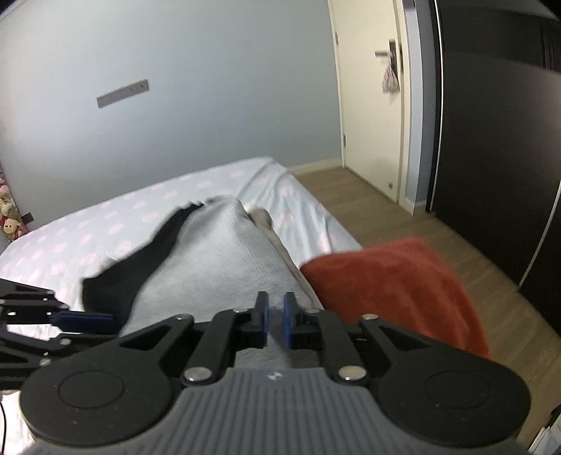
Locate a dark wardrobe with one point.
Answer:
(498, 175)

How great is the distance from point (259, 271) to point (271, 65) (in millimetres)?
1894

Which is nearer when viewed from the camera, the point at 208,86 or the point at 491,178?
the point at 491,178

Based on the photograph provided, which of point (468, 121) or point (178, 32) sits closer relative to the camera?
point (468, 121)

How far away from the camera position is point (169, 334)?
75 millimetres

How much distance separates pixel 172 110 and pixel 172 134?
18.4 centimetres

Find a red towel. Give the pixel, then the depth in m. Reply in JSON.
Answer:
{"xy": [393, 280], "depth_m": 0.310}

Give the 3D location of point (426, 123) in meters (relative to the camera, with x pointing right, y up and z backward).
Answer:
(0.798, 0.600, -1.130)

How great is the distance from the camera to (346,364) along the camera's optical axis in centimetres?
6.0

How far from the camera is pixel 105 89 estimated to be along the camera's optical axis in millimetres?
1377

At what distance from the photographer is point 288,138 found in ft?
6.36

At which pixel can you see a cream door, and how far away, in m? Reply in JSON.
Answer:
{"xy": [367, 122], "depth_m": 1.593}

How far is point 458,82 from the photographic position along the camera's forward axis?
84.4cm

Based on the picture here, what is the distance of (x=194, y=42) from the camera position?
1393 mm

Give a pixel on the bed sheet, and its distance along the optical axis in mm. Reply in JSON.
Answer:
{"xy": [105, 223], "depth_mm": 924}

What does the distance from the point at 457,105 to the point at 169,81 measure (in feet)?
5.80

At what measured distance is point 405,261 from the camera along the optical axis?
1.088 feet

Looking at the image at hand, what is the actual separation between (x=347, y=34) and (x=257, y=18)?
0.64 metres

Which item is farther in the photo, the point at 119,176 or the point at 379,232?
the point at 119,176

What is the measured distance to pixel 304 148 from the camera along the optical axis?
200.5 centimetres

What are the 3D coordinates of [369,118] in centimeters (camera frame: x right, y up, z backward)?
(63.0, 79.2, -156.0)
